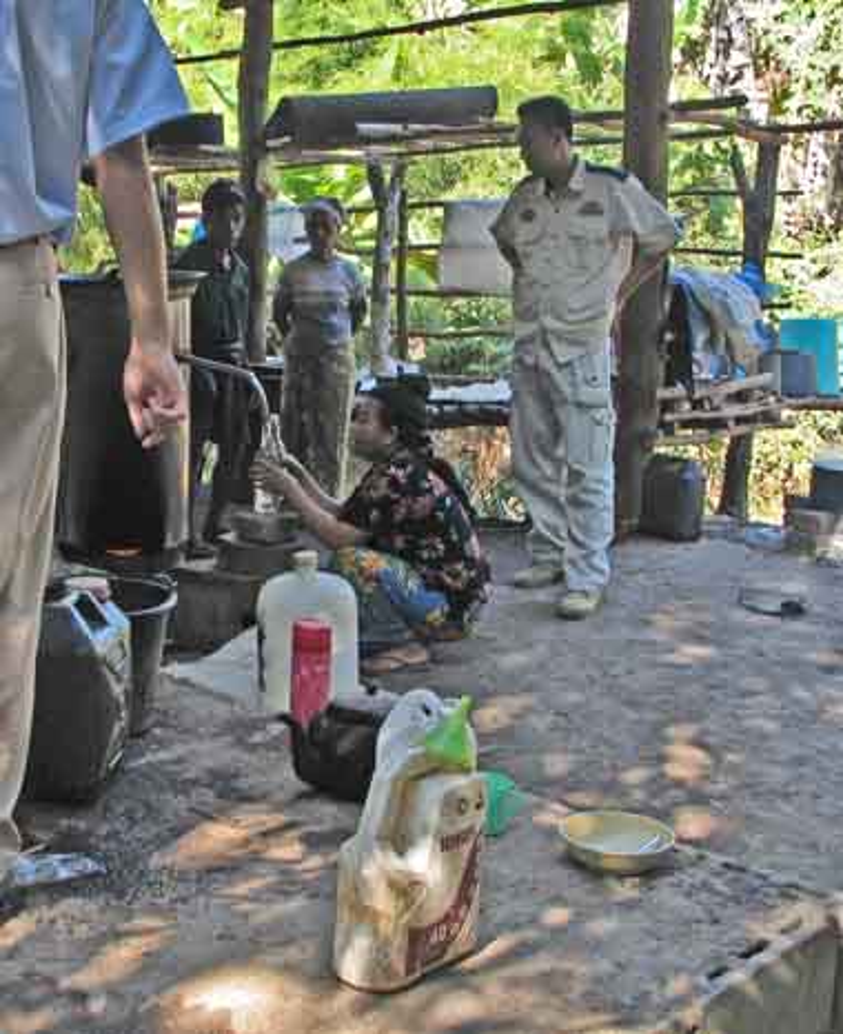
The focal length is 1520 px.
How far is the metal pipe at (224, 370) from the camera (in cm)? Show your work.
Edge pixels: (179, 353), (269, 421)
Physical size ~ 38.5 cm
Size in the image = sqrt((269 - 179)**2 + (421 - 353)**2) = 113 px
Depth = focal length * physical size / size in the image = 1520 * 38.5 / 113 = 517.9 cm
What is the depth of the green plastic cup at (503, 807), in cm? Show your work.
Edge pixels: (496, 771), (496, 836)
Physical size ~ 14.2 cm
Size in the image = 836 - 771 = 65 px
Depth = focal length * physical size / size in the image = 1520 * 14.2 / 65 = 332.1 cm
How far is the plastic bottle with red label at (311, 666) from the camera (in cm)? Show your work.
Edge pixels: (310, 618), (307, 725)
Physical size ~ 27.8 cm
Size in the image = sqrt((310 - 307)**2 + (725 - 618)**2) = 107 px
Depth = focal length * physical size / size in the image = 1520 * 27.8 / 107 = 394.9 cm
